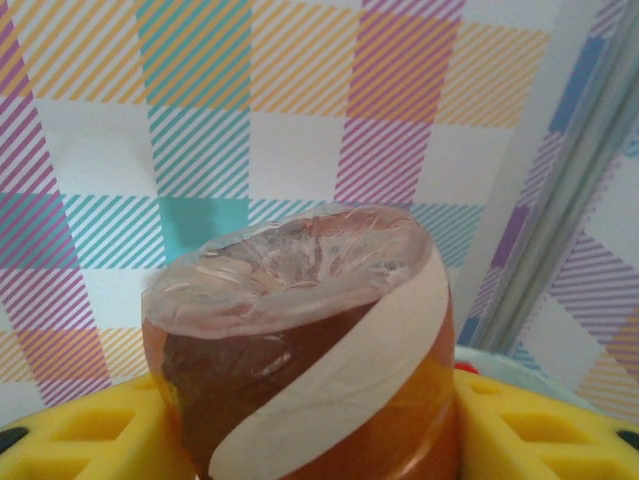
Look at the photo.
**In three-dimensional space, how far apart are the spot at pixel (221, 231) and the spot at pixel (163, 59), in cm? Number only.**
16.9

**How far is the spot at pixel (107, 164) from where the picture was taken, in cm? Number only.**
35.5

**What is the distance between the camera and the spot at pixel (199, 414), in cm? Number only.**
6.1

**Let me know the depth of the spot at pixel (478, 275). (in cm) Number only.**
50.3

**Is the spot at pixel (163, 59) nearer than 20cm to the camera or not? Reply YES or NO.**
NO

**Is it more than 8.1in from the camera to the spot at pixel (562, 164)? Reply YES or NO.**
YES

